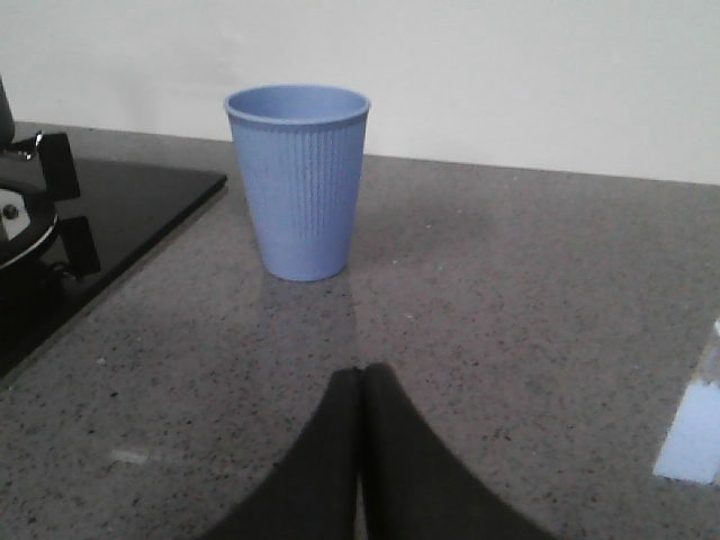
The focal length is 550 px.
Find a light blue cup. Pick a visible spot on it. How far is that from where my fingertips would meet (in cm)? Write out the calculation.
Where the fingertips would meet: pixel (367, 407), depth ≈ 11.7 cm
Light blue cup: pixel (298, 134), depth ≈ 28.3 cm
Ahead = object depth − fingertip depth = 28.3 − 11.7 = 16.6 cm
Right of the fingertips ≈ -3.4 cm
Down from the fingertips ≈ -9.5 cm
Total distance = √(ahead² + right² + down²) = √(16.6² + (-3.4)² + (-9.5)²) = 19.4 cm
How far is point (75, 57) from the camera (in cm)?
57.1
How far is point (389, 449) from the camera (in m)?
0.08
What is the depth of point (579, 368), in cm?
28.4
